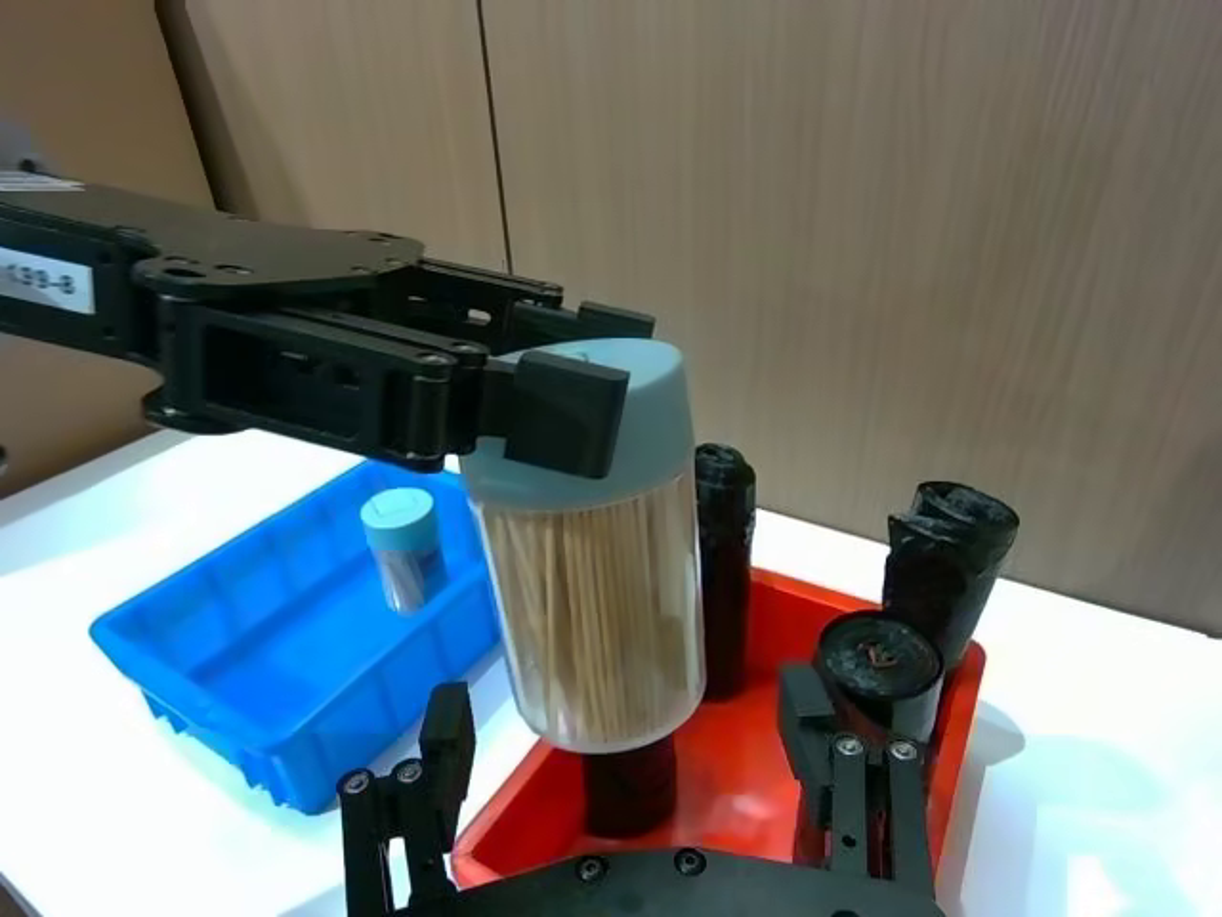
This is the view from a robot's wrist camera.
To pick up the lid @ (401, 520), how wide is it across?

4.9 cm

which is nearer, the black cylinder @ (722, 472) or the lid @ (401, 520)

the black cylinder

